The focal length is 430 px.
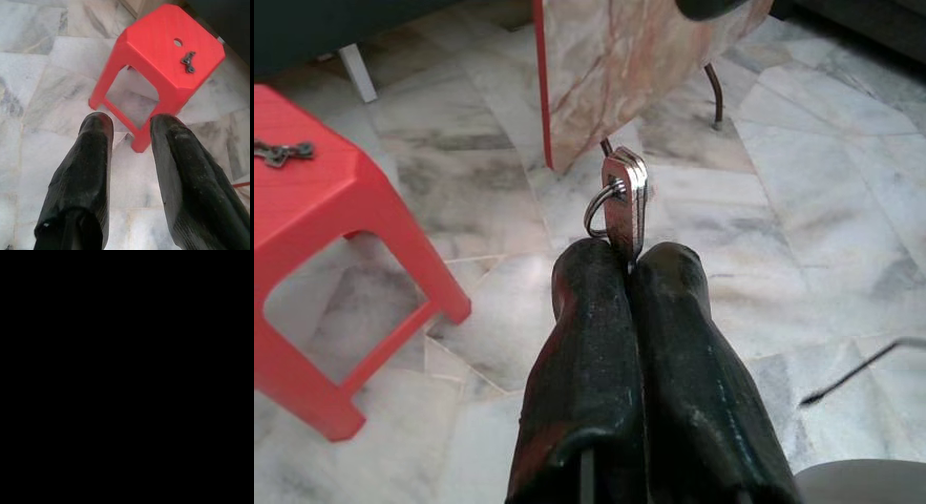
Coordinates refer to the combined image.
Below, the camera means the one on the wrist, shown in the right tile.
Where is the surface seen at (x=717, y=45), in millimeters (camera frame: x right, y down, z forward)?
(303, -508, 1035)

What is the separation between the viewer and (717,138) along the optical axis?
1.279 metres

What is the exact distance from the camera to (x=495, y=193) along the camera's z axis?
108.8 centimetres

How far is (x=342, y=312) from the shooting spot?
88.5 cm

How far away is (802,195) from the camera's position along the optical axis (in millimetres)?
1187

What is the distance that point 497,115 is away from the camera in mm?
1245

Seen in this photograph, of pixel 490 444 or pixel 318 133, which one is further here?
pixel 490 444

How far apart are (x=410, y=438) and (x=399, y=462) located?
1.63 inches

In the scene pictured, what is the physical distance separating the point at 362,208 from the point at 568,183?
0.640 metres

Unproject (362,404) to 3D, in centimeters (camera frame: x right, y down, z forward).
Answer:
(-43.5, 28.4, 79.7)

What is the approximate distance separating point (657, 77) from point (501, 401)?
0.729 meters

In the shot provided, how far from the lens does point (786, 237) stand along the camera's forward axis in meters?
1.101

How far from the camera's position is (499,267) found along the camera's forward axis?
0.971 m

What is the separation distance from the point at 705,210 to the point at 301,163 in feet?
2.911

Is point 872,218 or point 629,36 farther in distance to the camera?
point 872,218

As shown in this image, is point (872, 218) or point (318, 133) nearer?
point (318, 133)

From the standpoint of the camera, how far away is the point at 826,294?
1.020 m
